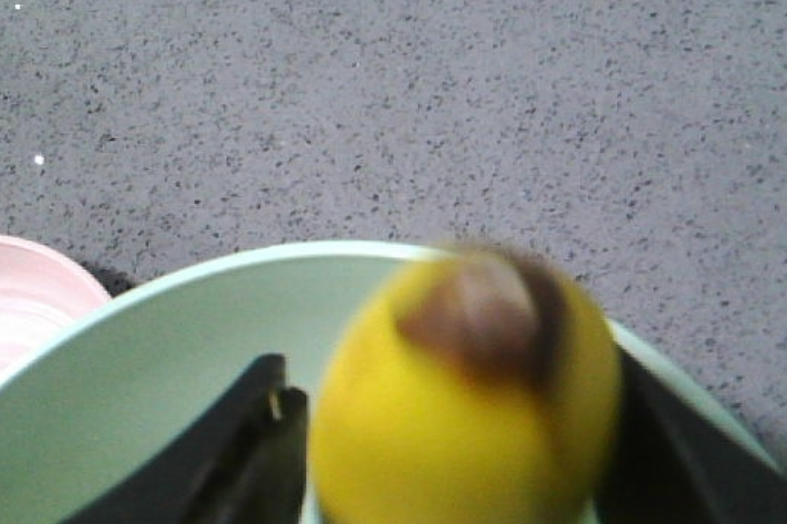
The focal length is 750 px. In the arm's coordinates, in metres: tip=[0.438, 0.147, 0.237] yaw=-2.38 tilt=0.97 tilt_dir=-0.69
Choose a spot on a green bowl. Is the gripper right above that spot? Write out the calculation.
Green bowl: pixel (123, 382)
Going straight down, the gripper lands at: (441, 403)
Gap right in the image ≈ -0.083 m
Gap up in the image ≈ 0.026 m
Image right, in the arm's axes = (cos(yaw), sin(yaw)) = (cos(-2.38), sin(-2.38)) = (-0.724, -0.690)
Image up, in the arm's axes = (-sin(yaw), cos(yaw)) = (0.690, -0.724)
Move = gap right × image right + gap up × image up = -0.083 × (-0.724, -0.690) + 0.026 × (0.690, -0.724) = (0.078, 0.038) m
New position = tip + move = (0.438, 0.147) + (0.078, 0.038) = (0.516, 0.185) m
Length of the move = √(0.078² + 0.038²) = 0.087 m
Lined up (within 0.02 m)? 0.087 ≥ 0.02, so no
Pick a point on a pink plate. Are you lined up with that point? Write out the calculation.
Pink plate: pixel (9, 291)
Going straight down, the gripper lands at: (441, 403)
Gap right in the image ≈ -0.177 m
Gap up in the image ≈ 0.091 m
Image right, in the arm's axes = (cos(yaw), sin(yaw)) = (cos(-2.38), sin(-2.38)) = (-0.724, -0.690)
Image up, in the arm's axes = (-sin(yaw), cos(yaw)) = (0.690, -0.724)
Move = gap right × image right + gap up × image up = -0.177 × (-0.724, -0.690) + 0.091 × (0.690, -0.724) = (0.191, 0.056) m
New position = tip + move = (0.438, 0.147) + (0.191, 0.056) = (0.629, 0.203) m
Length of the move = √(0.191² + 0.056²) = 0.199 m
Lined up (within 0.02 m)? 0.199 ≥ 0.02, so no
